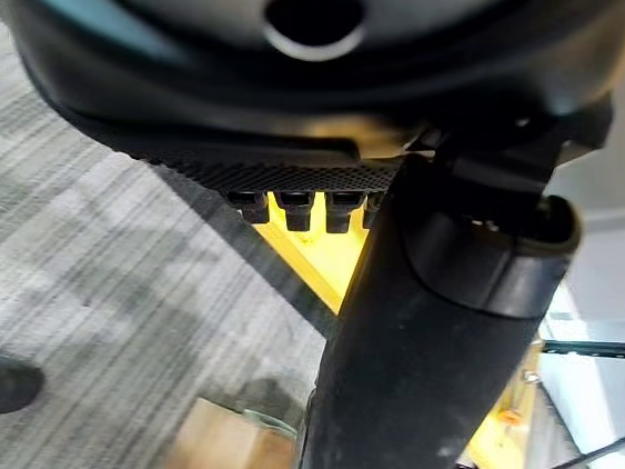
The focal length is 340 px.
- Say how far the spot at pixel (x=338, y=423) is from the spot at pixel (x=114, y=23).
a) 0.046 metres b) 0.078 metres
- b)
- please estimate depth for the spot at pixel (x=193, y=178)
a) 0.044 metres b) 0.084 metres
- b)
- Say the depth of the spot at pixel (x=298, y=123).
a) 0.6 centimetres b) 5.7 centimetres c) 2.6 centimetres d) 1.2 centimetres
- b)
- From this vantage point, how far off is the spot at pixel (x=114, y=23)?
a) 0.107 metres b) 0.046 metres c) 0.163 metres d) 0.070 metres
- b)
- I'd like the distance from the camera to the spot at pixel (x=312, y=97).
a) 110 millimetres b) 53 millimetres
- b)
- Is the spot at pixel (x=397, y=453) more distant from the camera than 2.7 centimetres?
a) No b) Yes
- b)
